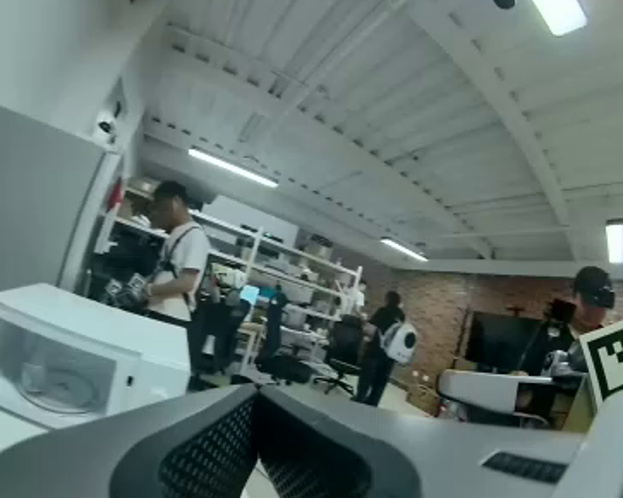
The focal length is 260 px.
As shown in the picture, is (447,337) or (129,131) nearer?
(129,131)

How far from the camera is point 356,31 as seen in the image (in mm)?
1488

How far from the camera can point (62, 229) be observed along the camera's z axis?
0.613 m

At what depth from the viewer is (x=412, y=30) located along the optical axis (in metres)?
1.398

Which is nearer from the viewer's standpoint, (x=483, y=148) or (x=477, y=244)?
(x=483, y=148)

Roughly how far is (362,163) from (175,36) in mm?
2294

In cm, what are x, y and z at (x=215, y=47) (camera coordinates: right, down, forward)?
(-74.5, -173.6, 178.4)

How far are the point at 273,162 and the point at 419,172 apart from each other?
6.650 feet

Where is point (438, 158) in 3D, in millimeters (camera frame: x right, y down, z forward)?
(1394, -963, 2693)

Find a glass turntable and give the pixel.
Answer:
(64, 380)

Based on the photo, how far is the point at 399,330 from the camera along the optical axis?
2944mm

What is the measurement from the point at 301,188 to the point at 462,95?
291.7 cm

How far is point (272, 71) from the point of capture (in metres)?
2.004

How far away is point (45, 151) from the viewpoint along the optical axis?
560 mm

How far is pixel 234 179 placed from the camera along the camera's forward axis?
413.3 centimetres

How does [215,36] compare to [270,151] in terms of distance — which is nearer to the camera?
[215,36]

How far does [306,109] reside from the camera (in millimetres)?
2463

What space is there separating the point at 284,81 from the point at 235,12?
762 mm
